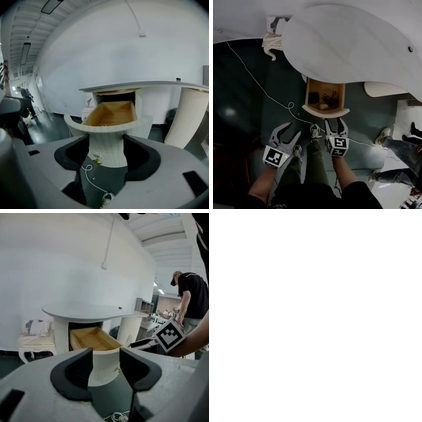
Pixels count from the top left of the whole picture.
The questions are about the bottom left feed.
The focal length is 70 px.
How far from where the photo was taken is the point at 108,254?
0.858 m

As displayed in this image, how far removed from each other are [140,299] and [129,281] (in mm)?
496

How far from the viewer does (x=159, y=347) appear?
0.162 metres

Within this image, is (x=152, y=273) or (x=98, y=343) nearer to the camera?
(x=98, y=343)

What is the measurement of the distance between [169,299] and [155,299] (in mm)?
4298

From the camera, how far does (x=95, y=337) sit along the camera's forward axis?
0.539m

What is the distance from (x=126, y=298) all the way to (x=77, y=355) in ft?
4.553

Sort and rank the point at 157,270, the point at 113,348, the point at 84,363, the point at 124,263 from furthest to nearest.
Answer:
the point at 157,270 > the point at 124,263 > the point at 113,348 > the point at 84,363

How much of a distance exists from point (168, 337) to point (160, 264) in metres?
3.414

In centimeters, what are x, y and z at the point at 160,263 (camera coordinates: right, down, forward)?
(214.0, -206.5, 182.3)

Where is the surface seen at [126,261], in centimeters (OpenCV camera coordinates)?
(41.9, -105.8, 108.9)

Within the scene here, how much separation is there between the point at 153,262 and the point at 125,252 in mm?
1577

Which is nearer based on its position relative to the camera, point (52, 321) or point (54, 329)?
point (54, 329)

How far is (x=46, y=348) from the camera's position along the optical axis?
1.700 feet

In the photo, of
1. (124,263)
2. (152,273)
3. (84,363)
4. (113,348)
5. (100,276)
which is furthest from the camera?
(152,273)

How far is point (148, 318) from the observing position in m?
2.010

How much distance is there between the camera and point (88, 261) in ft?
2.475

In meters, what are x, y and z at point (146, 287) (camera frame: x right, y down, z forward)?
(1.180, -0.848, 1.707)

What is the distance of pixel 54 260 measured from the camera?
547 mm

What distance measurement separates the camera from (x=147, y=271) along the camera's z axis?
160.4 cm

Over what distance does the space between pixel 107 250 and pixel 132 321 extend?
111.6 centimetres

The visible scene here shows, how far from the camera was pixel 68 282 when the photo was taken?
0.719 metres
